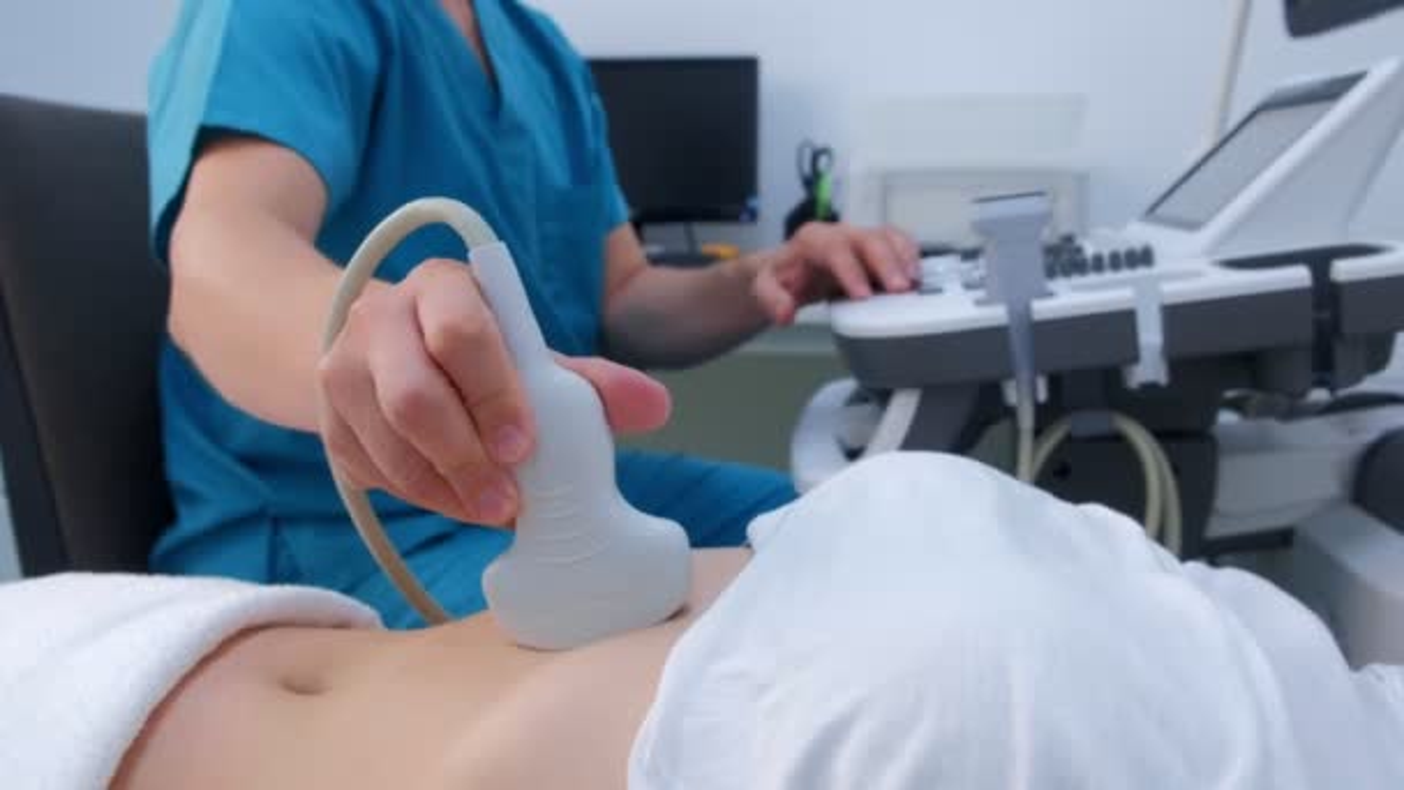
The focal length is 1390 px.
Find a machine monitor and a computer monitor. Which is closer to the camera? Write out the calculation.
Machine monitor: at (1248, 153), depth ≈ 148.6 cm
Computer monitor: at (684, 135), depth ≈ 240.1 cm
Depths: 148.6 < 240.1
Answer: machine monitor
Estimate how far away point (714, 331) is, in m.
1.78
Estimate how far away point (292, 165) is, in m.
1.17
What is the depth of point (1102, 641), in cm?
81.3
